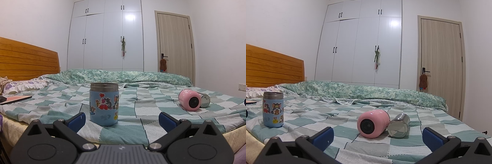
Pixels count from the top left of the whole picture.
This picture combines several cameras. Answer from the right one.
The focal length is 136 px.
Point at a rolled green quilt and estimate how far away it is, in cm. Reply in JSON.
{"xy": [369, 92], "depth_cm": 122.2}
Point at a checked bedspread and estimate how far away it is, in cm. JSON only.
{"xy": [359, 148], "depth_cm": 27.8}
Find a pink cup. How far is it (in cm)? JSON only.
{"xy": [373, 123], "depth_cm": 37.8}
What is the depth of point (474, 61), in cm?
182.8
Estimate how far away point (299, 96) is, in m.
1.113
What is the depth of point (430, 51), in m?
2.230
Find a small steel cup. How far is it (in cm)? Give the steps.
Position in the image: (398, 125)
Opposite edges: (388, 124), (408, 127)
Size in pixels = sqrt((408 - 388)^2 + (127 - 124)^2) = 20 px
Actual size ≈ 6.1 cm
Depth = focal length * actual size / size in pixels = 136 * 6.1 / 20 = 41.5 cm
